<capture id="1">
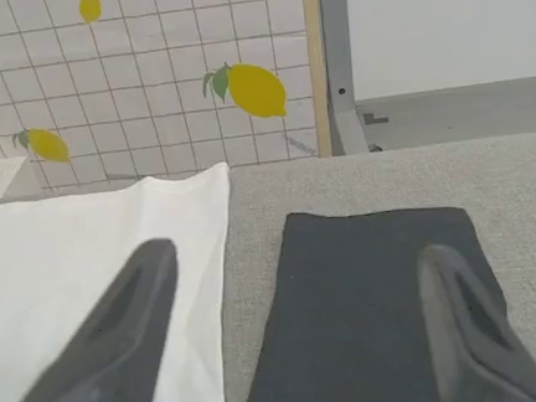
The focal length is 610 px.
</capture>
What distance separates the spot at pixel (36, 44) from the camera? Around 822 mm.
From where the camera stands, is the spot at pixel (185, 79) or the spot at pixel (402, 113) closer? The spot at pixel (185, 79).
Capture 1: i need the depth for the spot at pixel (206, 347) Around 273 mm.
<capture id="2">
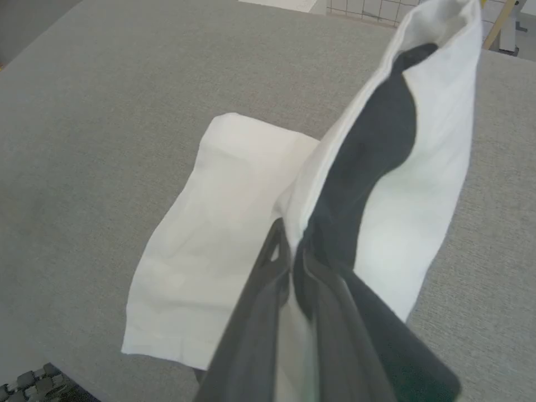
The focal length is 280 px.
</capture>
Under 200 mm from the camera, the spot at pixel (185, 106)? Nope.
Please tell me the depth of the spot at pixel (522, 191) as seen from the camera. Around 216 mm.
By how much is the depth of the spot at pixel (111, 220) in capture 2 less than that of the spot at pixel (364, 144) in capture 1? 658 mm.
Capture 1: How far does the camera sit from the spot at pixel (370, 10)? Around 956 mm.
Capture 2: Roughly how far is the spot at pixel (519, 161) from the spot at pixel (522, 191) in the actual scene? Around 31 mm.
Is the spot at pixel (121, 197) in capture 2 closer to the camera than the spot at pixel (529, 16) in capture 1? Yep.
